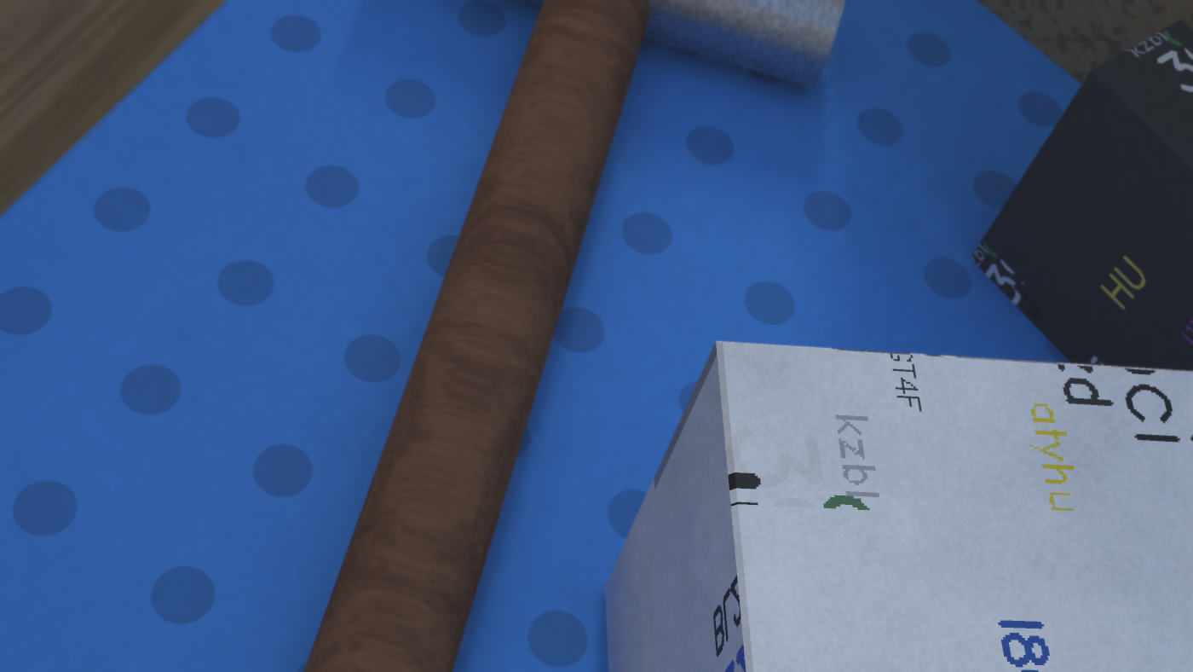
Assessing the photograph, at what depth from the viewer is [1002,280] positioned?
14.89 inches

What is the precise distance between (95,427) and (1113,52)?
0.258 meters

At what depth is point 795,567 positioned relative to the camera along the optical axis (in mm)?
228

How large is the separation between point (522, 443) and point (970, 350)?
106 mm

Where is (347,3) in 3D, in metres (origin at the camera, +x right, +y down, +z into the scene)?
(-0.059, -0.079, 0.392)

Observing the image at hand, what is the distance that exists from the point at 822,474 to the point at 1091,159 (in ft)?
0.447

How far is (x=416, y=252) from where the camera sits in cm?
35.8

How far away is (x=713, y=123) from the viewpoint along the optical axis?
0.393 meters

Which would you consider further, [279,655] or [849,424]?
[279,655]

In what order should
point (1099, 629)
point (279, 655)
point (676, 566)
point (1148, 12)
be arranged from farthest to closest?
point (1148, 12) > point (279, 655) > point (676, 566) > point (1099, 629)

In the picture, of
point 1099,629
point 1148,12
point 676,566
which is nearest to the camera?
point 1099,629

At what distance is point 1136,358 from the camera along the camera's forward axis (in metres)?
0.355

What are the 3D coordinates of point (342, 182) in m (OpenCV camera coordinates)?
(-0.056, -0.034, 0.364)

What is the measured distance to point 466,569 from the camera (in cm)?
29.8

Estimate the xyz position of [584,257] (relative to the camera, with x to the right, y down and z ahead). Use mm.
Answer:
(-3, -17, 365)

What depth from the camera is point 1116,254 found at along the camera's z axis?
0.346 metres

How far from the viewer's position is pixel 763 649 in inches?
8.69

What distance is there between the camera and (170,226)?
35.0 centimetres

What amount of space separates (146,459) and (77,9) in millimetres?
556

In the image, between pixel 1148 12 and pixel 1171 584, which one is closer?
pixel 1171 584

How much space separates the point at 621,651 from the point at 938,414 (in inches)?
3.39
